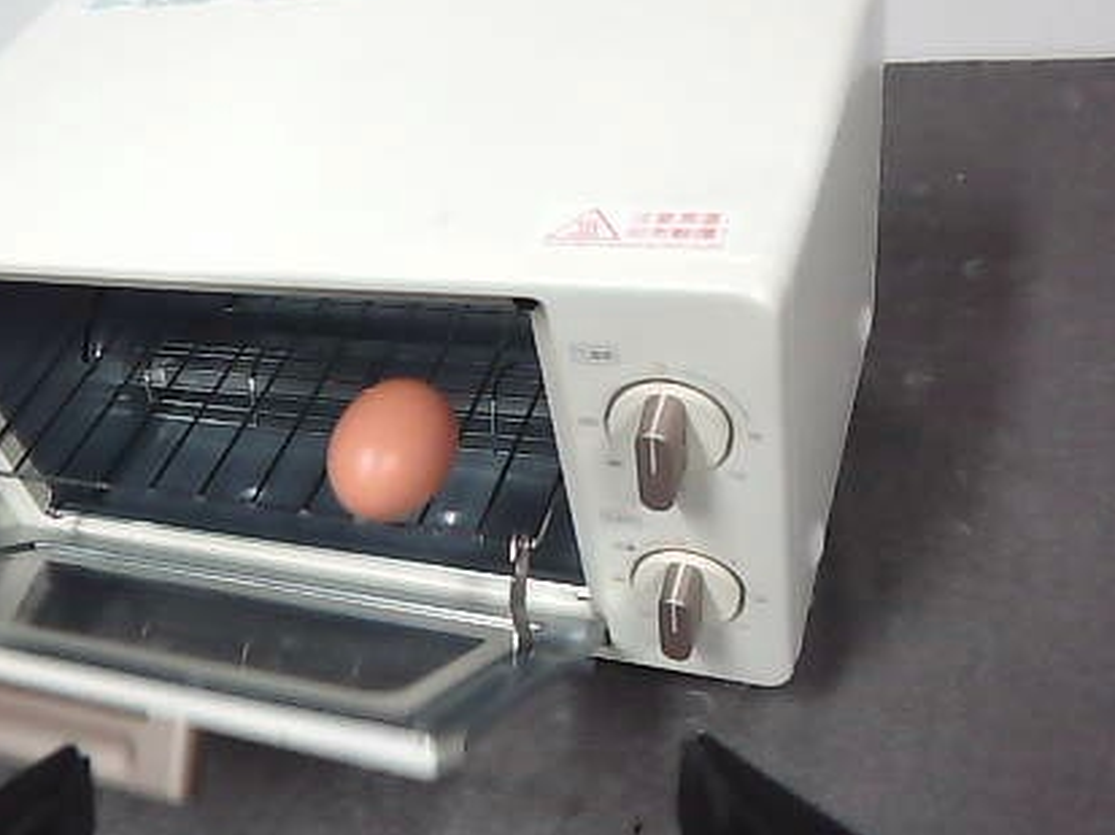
estimated 3D distance, the cream toaster oven at x=444, y=114 to the reddish-brown egg at x=390, y=447 (cm):
11.2
sensor-to-cream toaster oven distance (cm):
40.6
gripper opening for the reddish-brown egg (cm):
4.4
